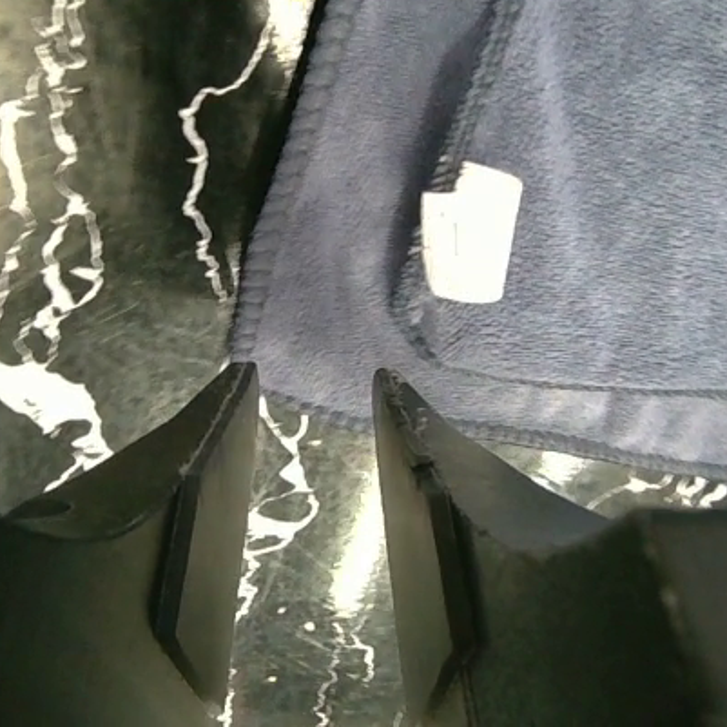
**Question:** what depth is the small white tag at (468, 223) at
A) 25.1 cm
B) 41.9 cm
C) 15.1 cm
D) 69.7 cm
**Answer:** C

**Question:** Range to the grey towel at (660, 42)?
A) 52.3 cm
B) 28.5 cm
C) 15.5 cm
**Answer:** C

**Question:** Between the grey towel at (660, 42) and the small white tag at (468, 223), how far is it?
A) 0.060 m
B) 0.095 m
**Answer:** A

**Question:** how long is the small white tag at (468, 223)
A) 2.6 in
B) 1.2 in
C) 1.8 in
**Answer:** B

